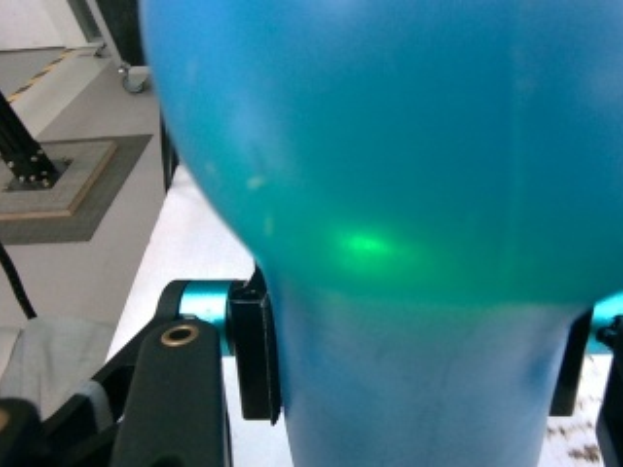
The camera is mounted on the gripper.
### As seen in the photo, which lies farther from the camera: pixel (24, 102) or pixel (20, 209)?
pixel (24, 102)

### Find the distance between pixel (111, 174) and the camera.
1.76 m

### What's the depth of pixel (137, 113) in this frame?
2.14 m

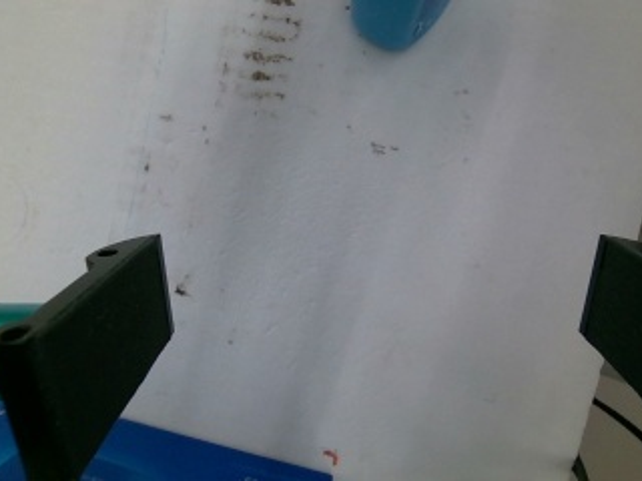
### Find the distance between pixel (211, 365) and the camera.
0.26 m

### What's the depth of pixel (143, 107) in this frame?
0.26 m

